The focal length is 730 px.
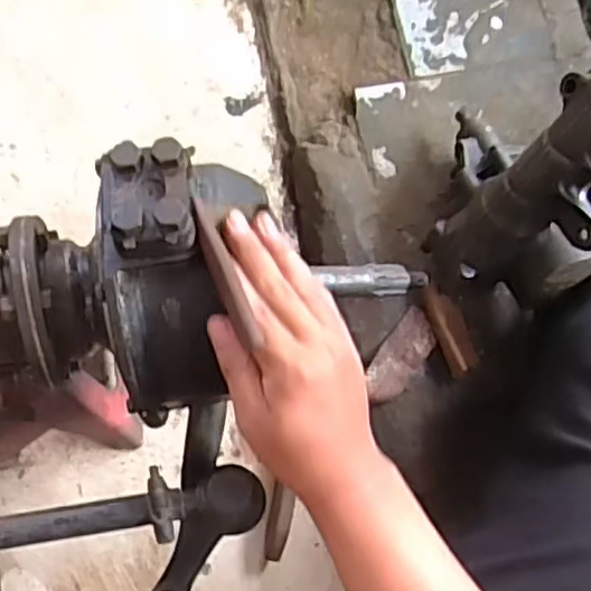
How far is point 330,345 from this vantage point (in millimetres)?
444

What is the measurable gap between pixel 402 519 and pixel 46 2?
2.483ft

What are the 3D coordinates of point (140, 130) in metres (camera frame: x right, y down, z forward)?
(-0.183, -0.190, 0.876)

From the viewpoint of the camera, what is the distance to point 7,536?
1.472 ft

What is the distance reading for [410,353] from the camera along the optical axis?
824mm

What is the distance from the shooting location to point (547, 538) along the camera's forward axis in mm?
553

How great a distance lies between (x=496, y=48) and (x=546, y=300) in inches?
13.71

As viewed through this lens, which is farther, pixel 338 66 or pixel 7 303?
pixel 338 66

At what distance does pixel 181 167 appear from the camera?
44.8 cm

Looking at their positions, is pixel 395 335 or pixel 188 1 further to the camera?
pixel 188 1

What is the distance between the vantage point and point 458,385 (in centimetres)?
82.5

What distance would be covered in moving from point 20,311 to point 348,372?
0.700ft

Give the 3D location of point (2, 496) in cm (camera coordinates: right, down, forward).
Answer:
(-31.7, 21.7, 75.4)

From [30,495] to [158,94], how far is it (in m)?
0.486

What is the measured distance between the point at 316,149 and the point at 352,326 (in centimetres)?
21.1

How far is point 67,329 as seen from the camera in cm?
49.2

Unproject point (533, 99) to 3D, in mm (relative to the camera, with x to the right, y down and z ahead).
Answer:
(290, -236, 946)

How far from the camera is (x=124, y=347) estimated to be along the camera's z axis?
0.452 meters

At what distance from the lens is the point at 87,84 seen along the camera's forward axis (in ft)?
2.894

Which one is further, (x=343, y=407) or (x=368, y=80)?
(x=368, y=80)

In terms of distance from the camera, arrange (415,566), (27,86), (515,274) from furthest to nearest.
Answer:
(27,86) > (515,274) > (415,566)

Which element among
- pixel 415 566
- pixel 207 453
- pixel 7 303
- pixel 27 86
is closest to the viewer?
pixel 415 566

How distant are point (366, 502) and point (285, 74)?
2.048 ft
